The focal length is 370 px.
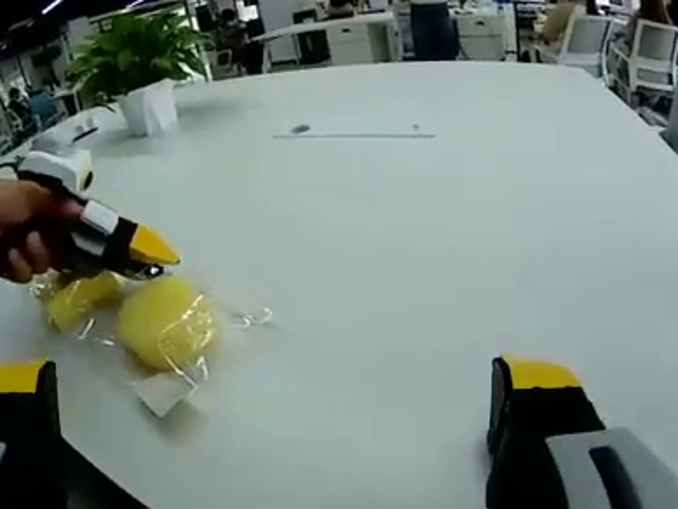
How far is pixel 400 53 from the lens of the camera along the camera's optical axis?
2.982 meters

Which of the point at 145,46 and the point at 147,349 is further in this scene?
the point at 145,46

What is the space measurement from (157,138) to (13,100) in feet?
21.410

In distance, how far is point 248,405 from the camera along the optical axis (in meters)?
0.238

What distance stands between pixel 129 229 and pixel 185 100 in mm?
975

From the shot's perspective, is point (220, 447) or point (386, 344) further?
point (386, 344)

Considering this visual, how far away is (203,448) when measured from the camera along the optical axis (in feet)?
0.692

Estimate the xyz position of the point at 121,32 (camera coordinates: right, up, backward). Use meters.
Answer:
(-0.491, 0.510, -0.622)

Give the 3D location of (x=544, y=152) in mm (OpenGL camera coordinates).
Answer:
(304, 132, -457)

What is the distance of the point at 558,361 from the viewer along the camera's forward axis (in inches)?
8.91

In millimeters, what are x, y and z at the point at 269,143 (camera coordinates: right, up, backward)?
(-121, 195, -617)

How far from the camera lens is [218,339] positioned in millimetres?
288

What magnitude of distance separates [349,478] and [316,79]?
39.67 inches

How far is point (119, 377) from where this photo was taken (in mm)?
257

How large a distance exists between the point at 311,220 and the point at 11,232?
313 mm

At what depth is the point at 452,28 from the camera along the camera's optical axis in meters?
2.332

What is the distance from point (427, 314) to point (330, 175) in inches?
10.53

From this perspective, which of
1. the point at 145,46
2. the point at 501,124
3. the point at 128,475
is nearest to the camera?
the point at 128,475

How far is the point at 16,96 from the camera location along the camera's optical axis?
4.131m

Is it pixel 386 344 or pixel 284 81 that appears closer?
pixel 386 344

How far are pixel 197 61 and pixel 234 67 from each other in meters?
4.131

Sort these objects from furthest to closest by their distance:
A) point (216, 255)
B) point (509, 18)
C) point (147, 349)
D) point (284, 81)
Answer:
point (509, 18) > point (284, 81) > point (216, 255) > point (147, 349)

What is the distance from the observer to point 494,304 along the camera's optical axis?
28.0 centimetres
